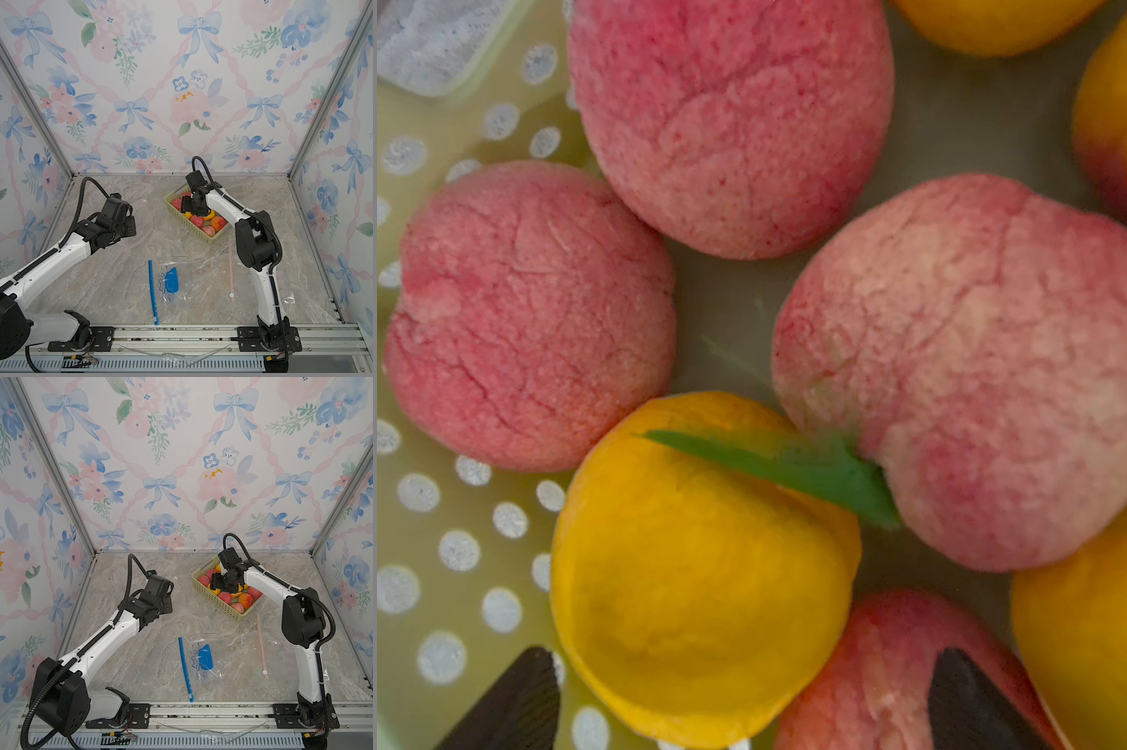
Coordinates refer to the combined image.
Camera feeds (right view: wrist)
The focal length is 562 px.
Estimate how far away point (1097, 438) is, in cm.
8.1
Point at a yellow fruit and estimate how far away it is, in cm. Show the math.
Pixel: (703, 569)
Edge pixels: (585, 459), (815, 675)
Span in the image = sqrt((815 - 585)^2 + (675 - 459)^2) = 316 px
True span: about 5.8 cm
Distance = focal length * true span / span in the image = 562 * 5.8 / 316 = 10.3 cm
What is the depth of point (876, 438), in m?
0.092
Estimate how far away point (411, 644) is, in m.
0.106
